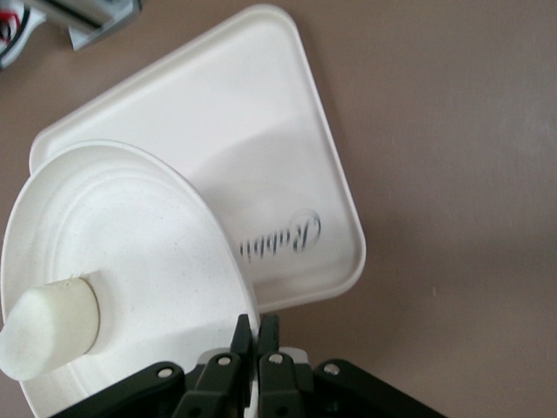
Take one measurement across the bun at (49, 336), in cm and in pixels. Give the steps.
Actual size: about 5.1 cm
Endpoints: (29, 288), (61, 365)
Apparent size = sqrt((61 - 29)^2 + (365 - 288)^2) = 83 px
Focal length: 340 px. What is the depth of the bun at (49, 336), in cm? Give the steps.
Depth = focal length * actual size / apparent size = 340 * 5.1 / 83 = 20.9 cm
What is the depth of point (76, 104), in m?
0.332
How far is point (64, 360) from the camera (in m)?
0.205
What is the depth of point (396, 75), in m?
0.227
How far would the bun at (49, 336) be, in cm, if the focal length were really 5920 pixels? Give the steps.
Depth = focal length * actual size / apparent size = 5920 * 5.1 / 83 = 363.8 cm
